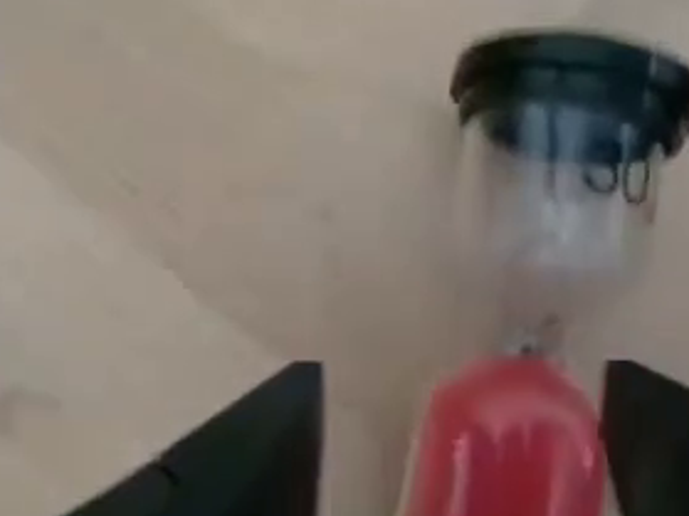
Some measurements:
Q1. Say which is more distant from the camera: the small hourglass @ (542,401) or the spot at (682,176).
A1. spot at (682,176)

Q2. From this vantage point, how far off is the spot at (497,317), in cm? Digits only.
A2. 16.8

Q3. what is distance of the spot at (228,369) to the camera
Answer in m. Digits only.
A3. 0.168

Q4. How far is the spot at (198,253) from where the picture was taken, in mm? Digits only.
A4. 171

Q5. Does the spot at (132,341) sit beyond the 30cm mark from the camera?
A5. no

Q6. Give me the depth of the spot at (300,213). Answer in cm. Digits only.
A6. 17.2

